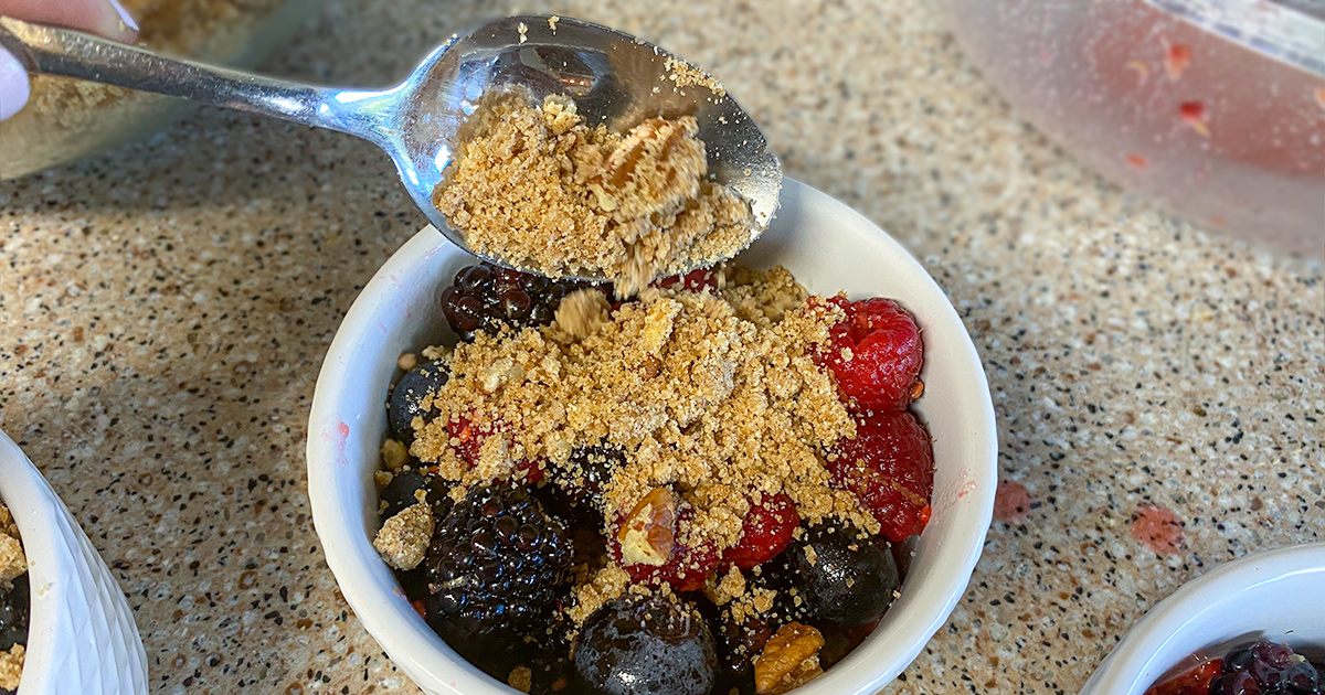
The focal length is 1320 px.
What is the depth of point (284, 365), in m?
0.22
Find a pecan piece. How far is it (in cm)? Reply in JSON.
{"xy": [649, 530], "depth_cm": 17.5}
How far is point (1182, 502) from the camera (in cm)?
20.8
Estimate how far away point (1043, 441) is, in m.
0.21
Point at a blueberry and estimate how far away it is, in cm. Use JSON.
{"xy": [841, 575], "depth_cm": 17.6}
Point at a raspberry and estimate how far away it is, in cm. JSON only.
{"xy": [888, 470], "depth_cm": 18.5}
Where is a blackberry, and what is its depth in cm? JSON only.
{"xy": [501, 299], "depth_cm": 19.0}
